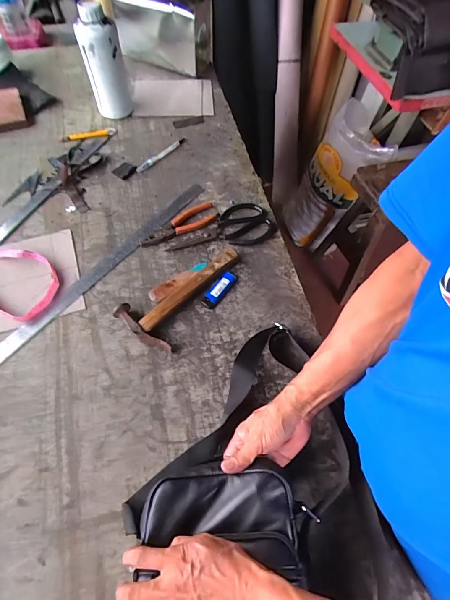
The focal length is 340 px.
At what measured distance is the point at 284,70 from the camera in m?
1.545

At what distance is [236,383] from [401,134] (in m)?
1.334

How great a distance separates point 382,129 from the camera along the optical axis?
4.607ft

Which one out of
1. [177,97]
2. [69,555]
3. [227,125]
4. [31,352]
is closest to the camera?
[69,555]

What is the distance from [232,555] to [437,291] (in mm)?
326

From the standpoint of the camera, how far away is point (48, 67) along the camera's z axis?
0.938 m

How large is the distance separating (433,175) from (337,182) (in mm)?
1097

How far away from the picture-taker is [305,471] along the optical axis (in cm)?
47.9

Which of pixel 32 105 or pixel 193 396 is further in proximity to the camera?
pixel 32 105

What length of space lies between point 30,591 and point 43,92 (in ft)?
3.484

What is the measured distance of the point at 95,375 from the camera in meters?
0.537

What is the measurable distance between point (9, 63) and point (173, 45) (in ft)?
1.462

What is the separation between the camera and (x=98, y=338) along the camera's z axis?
566 mm

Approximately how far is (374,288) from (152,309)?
352mm

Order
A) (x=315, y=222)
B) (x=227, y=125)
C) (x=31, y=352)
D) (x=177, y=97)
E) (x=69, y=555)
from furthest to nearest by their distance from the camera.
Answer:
(x=315, y=222) → (x=177, y=97) → (x=227, y=125) → (x=31, y=352) → (x=69, y=555)

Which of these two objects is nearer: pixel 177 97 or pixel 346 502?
pixel 346 502

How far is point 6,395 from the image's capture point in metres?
0.516

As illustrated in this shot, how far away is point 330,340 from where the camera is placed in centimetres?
42.1

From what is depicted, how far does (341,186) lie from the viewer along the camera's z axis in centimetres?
131.0

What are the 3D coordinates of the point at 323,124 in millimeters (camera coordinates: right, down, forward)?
(607, -1087, 2081)

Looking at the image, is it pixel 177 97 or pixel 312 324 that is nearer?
pixel 312 324

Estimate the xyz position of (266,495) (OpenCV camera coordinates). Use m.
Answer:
(0.049, 0.234, 0.402)

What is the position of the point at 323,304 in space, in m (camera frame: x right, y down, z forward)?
(0.449, 0.020, 1.529)
